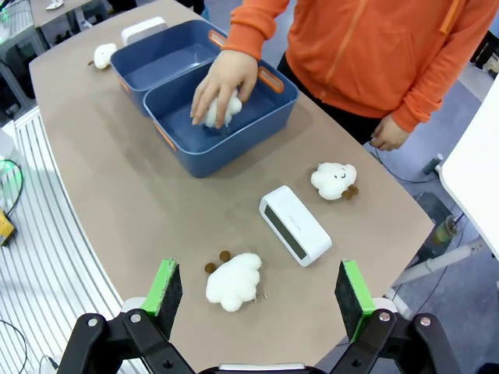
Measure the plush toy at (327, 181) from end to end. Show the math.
Physical size ~ 8.8 cm
Edges: (310, 181), (354, 181)
Size in pixels = 354 - 310 = 44 px
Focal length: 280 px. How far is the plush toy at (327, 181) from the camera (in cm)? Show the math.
Distance = focal length * physical size / size in pixels = 280 * 8.8 / 44 = 56.0 cm
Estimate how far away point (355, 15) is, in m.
0.47
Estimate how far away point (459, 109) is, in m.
2.15
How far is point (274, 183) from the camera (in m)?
0.56
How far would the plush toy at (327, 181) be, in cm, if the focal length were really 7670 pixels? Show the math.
Distance = focal length * physical size / size in pixels = 7670 * 8.8 / 44 = 1534.0 cm
